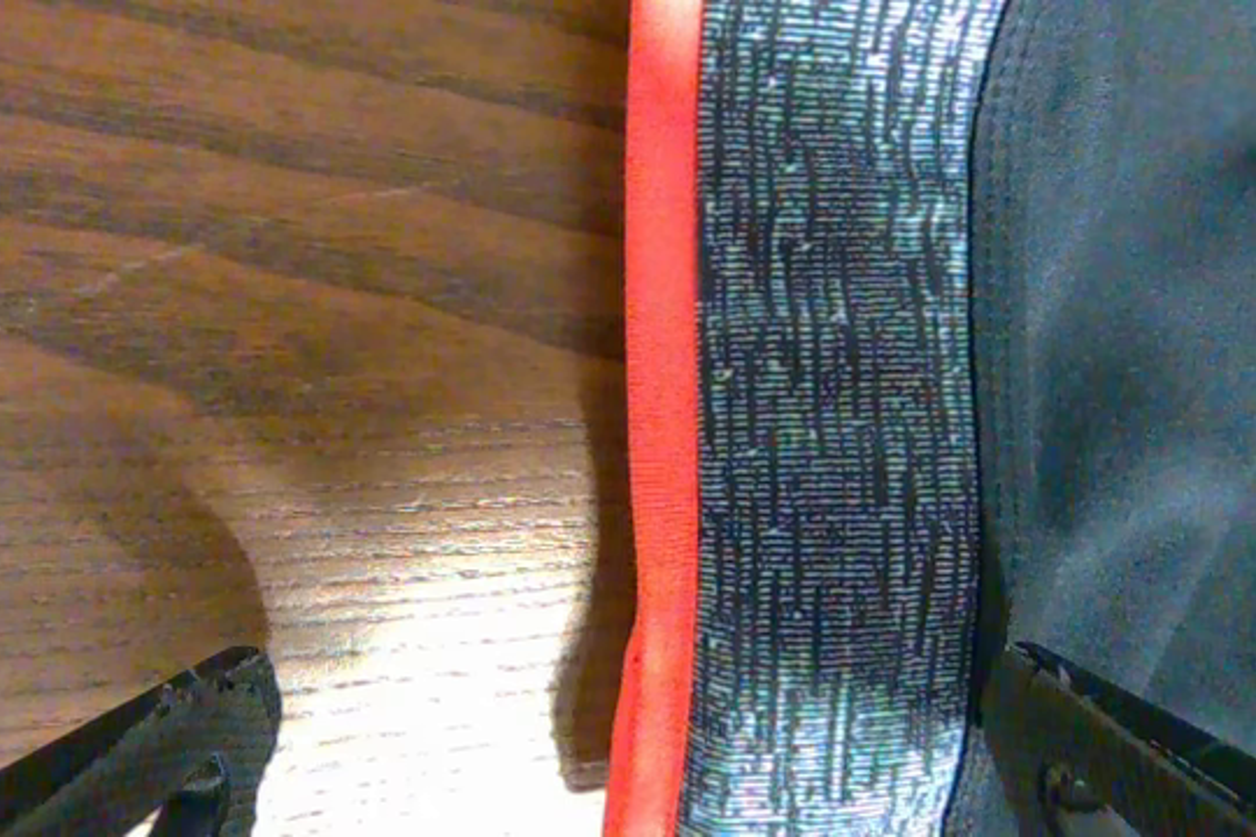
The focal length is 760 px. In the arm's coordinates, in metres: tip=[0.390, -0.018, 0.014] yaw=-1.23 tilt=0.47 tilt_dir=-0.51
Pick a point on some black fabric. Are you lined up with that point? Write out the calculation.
Black fabric: pixel (1173, 161)
Where the gripper would land: (628, 682)
Offset right in the picture ≈ 0.098 m
Offset up in the picture ≈ 0.072 m
Picture right, in the arm's axes = (cos(yaw), sin(yaw)) = (cos(-1.23), sin(-1.23)) = (0.334, -0.942)
Picture up, in the arm's axes = (-sin(yaw), cos(yaw)) = (0.942, 0.334)
Move = offset right * picture right + offset up * picture up = 0.098 * (0.334, -0.942) + 0.072 * (0.942, 0.334) = (0.101, -0.068) m
New position = tip + move = (0.390, -0.018) + (0.101, -0.068) = (0.491, -0.086) m
Length of the move = sqrt(0.101^2 + (-0.068)^2) = 0.122 m
Lined up (within 0.02 m)? 0.122 >= 0.02, so no
